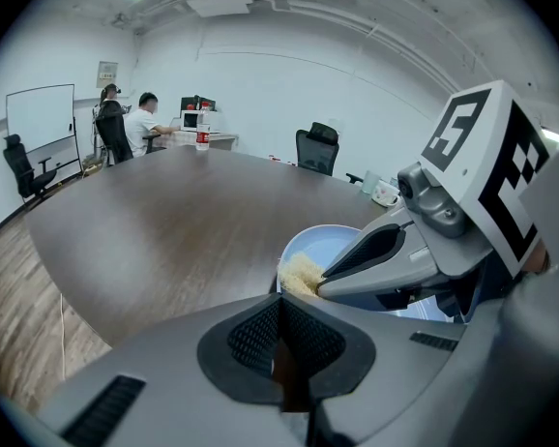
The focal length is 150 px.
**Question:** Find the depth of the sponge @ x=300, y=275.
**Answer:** approximately 5.2 inches

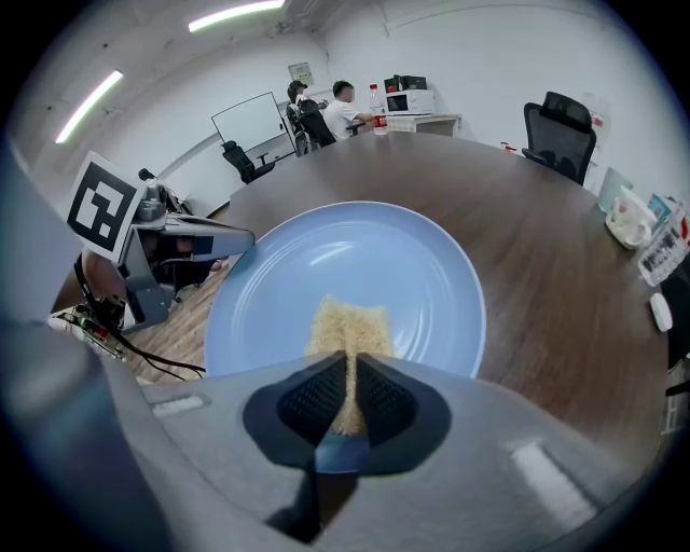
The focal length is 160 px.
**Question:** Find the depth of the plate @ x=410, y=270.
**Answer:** approximately 6.0 inches

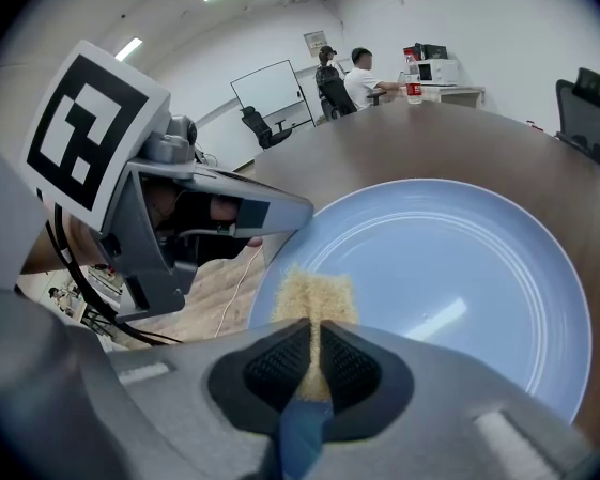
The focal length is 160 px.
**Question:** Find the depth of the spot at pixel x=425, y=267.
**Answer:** approximately 4.4 inches

